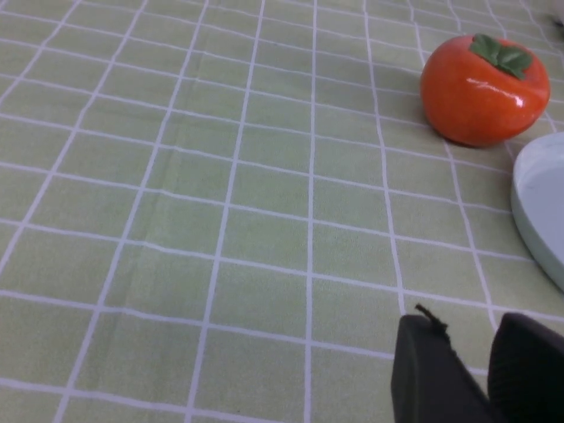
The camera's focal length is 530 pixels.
Input: What's the z-distance of the persimmon at (482, 91) from the camera? Round it.
Output: The z-distance from the camera to the persimmon at (482, 91) is 32 cm.
Input: Is point (19, 293) nearer the camera than point (524, 311), or is it the reverse?
Output: Looking at point (19, 293) and point (524, 311), the camera sits closer to point (19, 293).
Input: How far is the tablecloth at (115, 205) from me, looking through this camera? Round it.
Output: The camera sees the tablecloth at (115, 205) at a depth of 26 cm.
